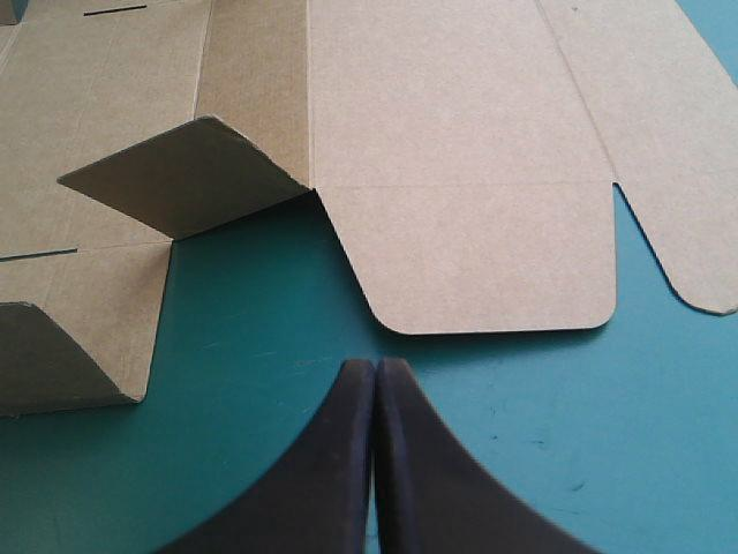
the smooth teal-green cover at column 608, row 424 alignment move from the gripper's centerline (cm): 10.9 to the right, 9.6 down
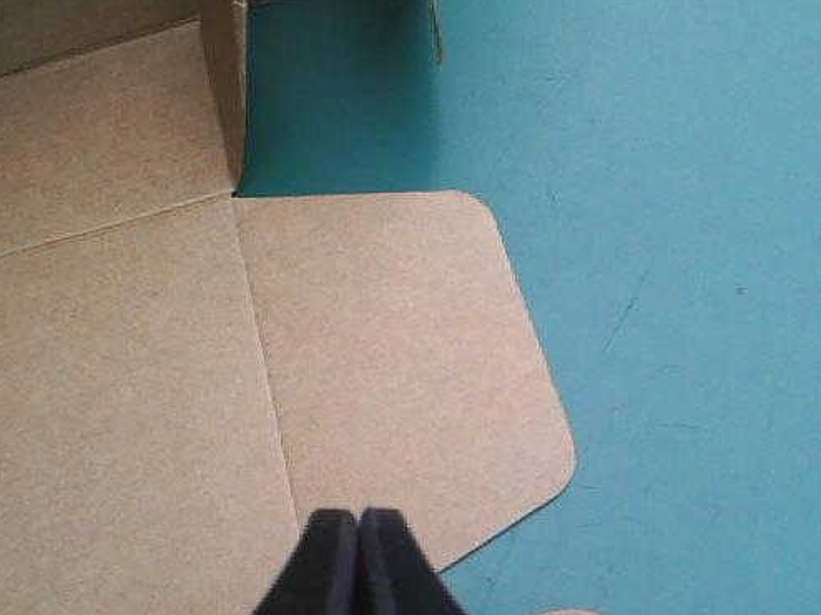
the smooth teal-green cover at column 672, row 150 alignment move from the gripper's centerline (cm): 12.2 to the right, 3.4 up
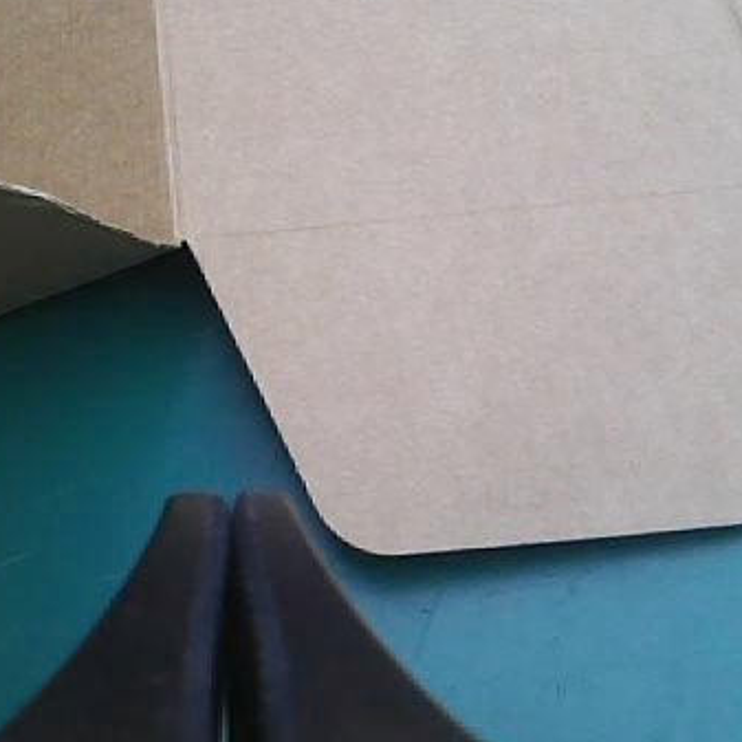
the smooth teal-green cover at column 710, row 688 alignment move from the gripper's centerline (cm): 11.9 to the right, 11.3 down
